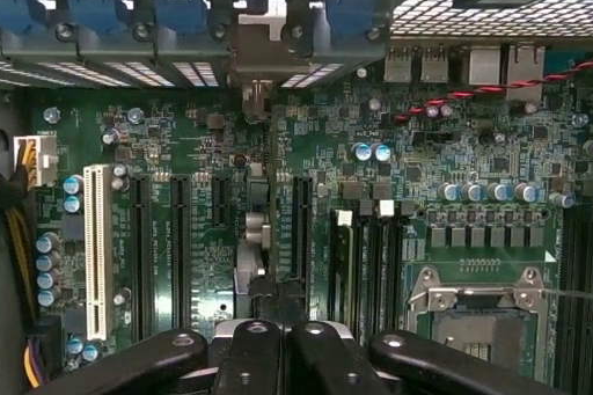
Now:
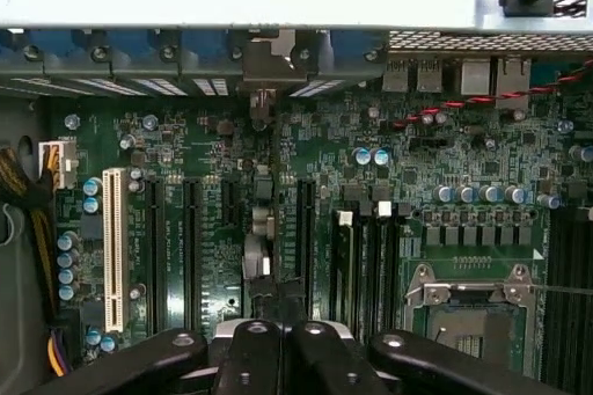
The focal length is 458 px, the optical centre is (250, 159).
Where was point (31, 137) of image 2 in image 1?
[7, 131]
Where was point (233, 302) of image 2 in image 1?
[224, 308]
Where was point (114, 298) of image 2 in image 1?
[96, 304]
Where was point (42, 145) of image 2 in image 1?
[17, 139]
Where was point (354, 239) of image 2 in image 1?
[354, 240]
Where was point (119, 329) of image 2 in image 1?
[102, 337]
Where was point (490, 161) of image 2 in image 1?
[499, 157]
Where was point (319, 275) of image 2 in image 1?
[316, 278]
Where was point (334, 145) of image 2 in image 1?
[332, 139]
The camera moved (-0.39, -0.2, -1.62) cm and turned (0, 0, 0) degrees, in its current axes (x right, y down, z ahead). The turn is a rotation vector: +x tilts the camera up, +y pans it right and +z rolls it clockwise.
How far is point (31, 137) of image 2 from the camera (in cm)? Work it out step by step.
Same point in image 1: (7, 131)
Lens distortion: small
Without the rotation = (7, 131) rotated by (0, 0, 0) degrees = (7, 131)
Parallax in x = 7 - 31 = -24 px
Pixels from centre = 7 - 250 = -243 px
Depth = (focal length · move right - pixels from centre · move ahead) / parallax = (458 · (-0.39) - (-243) · (-1.62)) / (-24) = (-178.62 - 393.66) / (-24) = -572.28 / (-24) = 23.8 cm
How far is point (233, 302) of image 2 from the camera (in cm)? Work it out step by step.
Same point in image 1: (224, 308)
Lens distortion: small
Without the rotation = (224, 308) rotated by (0, 0, 0) degrees = (224, 308)
Parallax in x = 224 - 233 = -9 px, too small to triangulate
Estimated depth ≈ 25.2 cm
